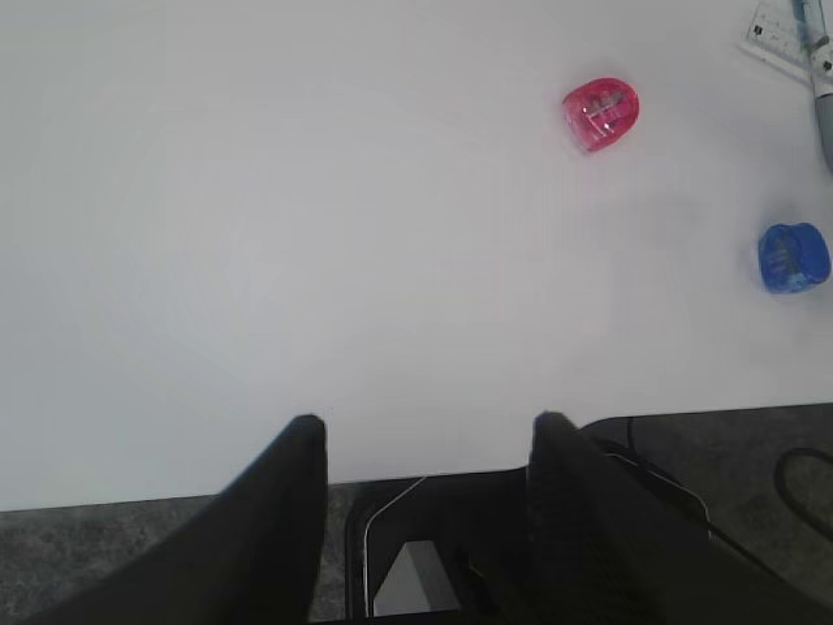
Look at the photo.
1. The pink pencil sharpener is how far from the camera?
Close to 36.9 centimetres.
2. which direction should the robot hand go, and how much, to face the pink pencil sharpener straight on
Shift 10.3 centimetres to the right and 3.7 centimetres up.
